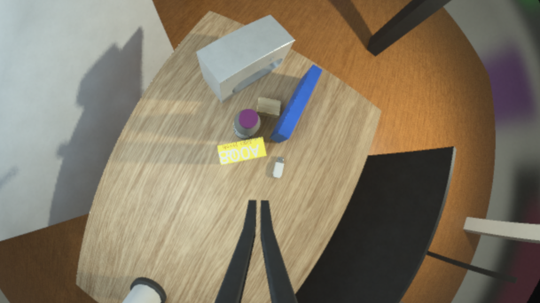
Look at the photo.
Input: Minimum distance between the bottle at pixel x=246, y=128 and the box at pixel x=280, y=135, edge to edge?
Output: 3.1cm
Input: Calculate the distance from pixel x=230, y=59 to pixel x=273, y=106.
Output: 12.9cm
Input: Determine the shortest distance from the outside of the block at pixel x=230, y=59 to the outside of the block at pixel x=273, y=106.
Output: 3.6cm
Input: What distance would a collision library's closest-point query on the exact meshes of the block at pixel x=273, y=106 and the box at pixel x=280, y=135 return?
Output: 0.6cm
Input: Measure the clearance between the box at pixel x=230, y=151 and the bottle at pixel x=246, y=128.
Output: 1.4cm
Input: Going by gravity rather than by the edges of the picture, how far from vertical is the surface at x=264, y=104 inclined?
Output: 90°
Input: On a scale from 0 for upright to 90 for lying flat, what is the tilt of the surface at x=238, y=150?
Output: 90°
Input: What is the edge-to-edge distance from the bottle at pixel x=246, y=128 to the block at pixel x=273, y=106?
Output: 1.5cm
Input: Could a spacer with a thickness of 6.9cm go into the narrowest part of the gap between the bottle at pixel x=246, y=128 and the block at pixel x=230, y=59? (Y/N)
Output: N
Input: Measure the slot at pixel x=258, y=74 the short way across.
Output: 4.4cm
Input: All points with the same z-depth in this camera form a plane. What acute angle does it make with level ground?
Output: 12°
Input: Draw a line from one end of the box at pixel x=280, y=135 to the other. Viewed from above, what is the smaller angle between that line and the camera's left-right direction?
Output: 62°
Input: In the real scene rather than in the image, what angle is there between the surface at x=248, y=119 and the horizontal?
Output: 0°
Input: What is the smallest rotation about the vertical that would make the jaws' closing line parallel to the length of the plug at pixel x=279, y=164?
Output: 78°
